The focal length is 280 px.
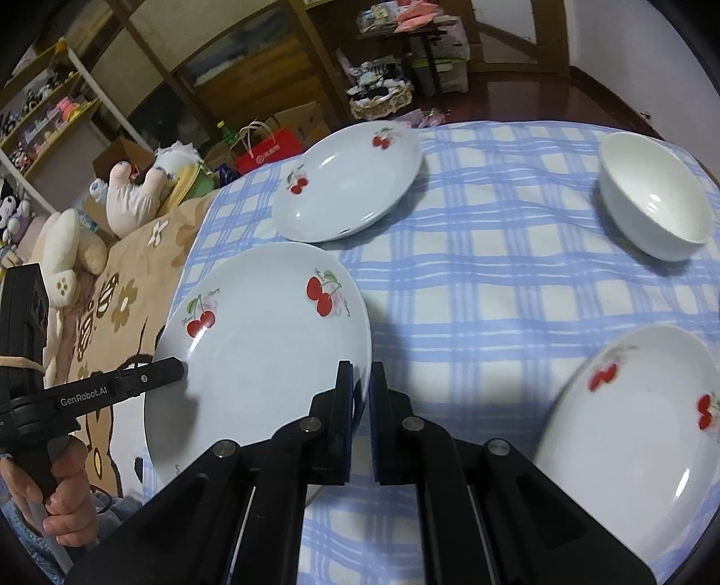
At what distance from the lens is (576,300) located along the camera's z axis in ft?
0.52

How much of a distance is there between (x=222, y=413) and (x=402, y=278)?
170 millimetres

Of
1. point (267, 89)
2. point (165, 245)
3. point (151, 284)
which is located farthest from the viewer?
point (267, 89)

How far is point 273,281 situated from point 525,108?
1485mm

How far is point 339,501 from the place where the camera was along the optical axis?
157mm

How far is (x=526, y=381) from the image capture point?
15.3 cm

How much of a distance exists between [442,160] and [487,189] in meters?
0.07

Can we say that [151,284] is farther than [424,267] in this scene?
Yes

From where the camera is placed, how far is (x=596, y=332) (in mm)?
141

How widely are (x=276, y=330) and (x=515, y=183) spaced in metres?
0.25

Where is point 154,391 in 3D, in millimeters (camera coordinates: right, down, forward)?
(-157, 71, 161)

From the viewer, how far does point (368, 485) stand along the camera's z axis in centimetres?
15.8

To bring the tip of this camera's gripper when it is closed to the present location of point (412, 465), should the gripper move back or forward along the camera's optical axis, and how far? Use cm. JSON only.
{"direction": "back", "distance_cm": 6.4}

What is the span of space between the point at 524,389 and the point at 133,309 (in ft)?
1.89

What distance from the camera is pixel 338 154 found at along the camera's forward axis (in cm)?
33.2

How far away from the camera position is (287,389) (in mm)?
157

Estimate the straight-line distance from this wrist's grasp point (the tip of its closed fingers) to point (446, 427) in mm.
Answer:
80

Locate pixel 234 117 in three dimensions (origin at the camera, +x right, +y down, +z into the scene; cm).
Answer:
(-64.6, -93.7, 111.1)

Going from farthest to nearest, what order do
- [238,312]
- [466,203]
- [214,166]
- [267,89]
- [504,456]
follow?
[267,89] > [214,166] > [466,203] > [238,312] > [504,456]

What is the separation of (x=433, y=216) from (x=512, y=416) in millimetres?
178

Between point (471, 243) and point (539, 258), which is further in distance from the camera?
point (471, 243)

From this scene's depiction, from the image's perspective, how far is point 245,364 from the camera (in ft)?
0.58

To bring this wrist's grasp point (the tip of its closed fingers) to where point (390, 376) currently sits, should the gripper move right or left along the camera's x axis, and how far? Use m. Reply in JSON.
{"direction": "right", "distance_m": 0.021}

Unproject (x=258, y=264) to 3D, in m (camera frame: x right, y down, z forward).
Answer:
(-0.074, -0.025, 0.194)

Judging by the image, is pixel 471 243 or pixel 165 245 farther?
pixel 165 245

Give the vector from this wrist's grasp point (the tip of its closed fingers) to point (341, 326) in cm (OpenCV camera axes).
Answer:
(-1.1, -2.1, 2.5)

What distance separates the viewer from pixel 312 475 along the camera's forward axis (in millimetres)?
64
